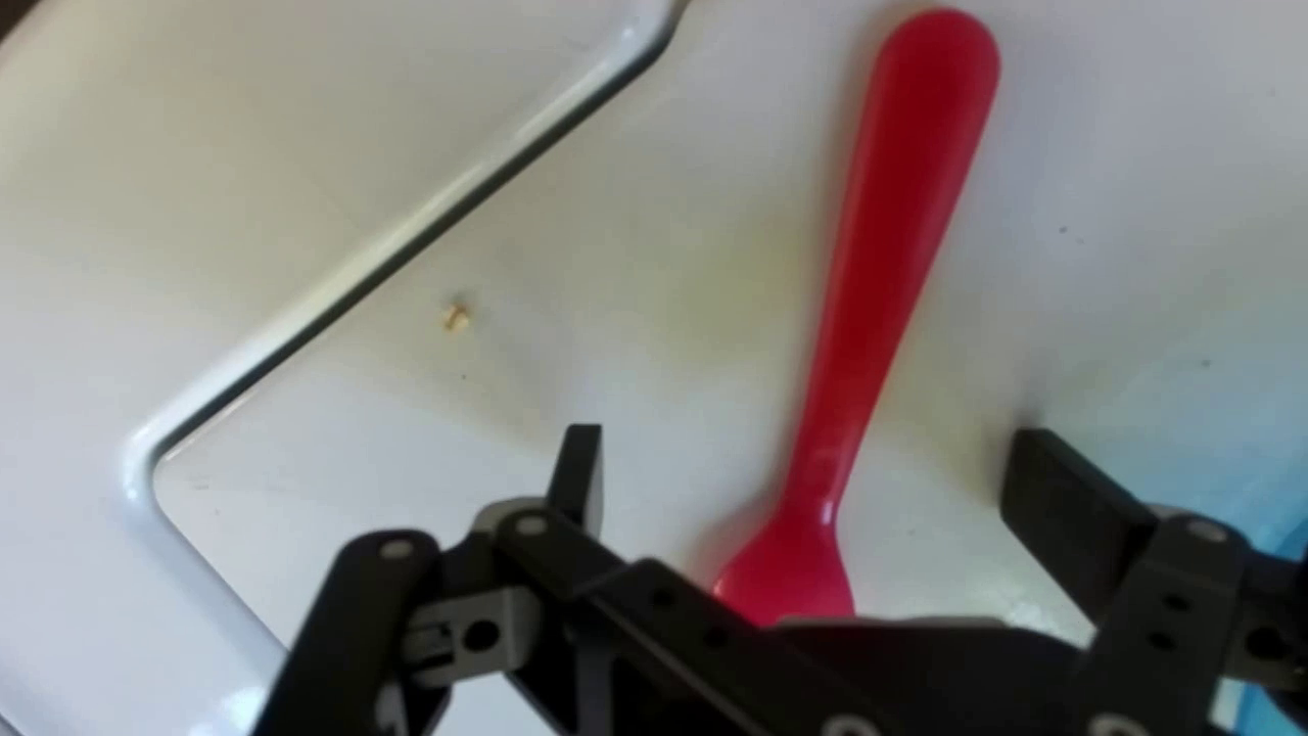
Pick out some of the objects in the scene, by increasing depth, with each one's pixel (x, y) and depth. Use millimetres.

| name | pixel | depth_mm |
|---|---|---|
| red plastic spoon | [932, 86] | 136 |
| small beige crumb | [457, 317] | 164 |

